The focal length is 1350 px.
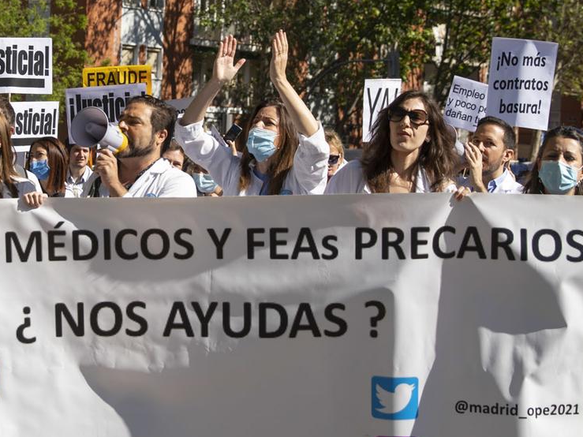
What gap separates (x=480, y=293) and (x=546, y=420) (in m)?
0.54

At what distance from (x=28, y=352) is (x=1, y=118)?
1056mm

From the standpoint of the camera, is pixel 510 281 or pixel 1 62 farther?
pixel 1 62

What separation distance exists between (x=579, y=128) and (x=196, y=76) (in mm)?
54536

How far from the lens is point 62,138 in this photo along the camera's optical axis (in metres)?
16.9

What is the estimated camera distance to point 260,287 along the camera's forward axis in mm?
5417

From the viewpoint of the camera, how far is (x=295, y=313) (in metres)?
5.41

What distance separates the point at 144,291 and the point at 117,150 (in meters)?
1.08

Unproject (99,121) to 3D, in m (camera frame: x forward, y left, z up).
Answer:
(10.49, 1.51, 0.76)

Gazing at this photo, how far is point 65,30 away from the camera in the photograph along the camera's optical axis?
160 feet

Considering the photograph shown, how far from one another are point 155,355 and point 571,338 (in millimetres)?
1624

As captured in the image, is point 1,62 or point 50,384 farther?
point 1,62

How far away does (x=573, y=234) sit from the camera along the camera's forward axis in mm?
5386

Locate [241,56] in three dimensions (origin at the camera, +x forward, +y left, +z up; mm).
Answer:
(49627, 1868, 5972)

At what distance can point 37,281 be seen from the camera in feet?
17.5

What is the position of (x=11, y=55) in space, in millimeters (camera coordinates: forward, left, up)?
(11377, 2394, 1394)

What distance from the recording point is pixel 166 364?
5.37 m

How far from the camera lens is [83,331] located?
5.34 m

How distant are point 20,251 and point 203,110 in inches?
64.3

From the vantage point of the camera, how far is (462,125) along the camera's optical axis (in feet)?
37.8

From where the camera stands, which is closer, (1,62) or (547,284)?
(547,284)
